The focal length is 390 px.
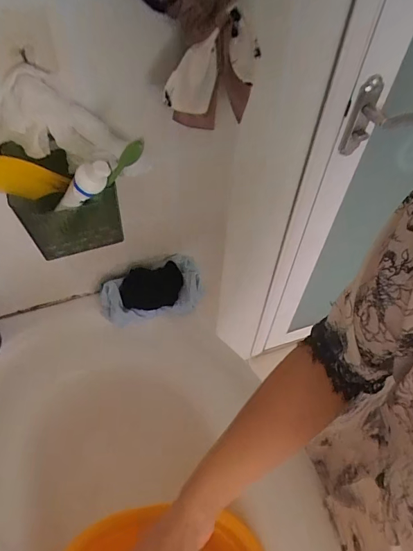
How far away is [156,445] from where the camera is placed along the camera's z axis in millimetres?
708

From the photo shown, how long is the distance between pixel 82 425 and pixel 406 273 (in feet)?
1.975

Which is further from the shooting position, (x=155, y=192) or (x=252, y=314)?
(x=252, y=314)

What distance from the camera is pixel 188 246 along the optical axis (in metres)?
0.870

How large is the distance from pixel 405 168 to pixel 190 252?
534mm

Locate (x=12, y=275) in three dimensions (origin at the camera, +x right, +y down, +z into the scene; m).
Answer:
(-0.293, -0.001, 0.591)

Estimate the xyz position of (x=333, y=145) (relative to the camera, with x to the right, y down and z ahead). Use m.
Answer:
(0.247, -0.253, 0.764)

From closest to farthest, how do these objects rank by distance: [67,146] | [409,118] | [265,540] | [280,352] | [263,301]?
[67,146] < [265,540] < [409,118] < [263,301] < [280,352]

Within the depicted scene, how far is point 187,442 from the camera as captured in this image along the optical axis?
28.27 inches

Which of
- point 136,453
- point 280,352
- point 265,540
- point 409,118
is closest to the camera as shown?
point 265,540

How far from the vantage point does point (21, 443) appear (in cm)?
66.2

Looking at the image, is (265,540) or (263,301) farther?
(263,301)

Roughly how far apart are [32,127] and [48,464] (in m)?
0.553

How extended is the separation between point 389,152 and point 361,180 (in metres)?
0.079

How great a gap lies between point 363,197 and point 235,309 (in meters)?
0.462

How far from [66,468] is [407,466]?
56.4 cm

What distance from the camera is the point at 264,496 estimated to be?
0.518 meters

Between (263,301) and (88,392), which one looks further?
(263,301)

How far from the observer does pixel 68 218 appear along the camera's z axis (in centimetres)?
42.7

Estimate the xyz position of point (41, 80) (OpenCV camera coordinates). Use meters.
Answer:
(-0.177, -0.209, 0.421)

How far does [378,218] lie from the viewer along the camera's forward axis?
1.028 m

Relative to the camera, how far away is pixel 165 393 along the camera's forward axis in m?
0.694

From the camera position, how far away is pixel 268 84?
540mm
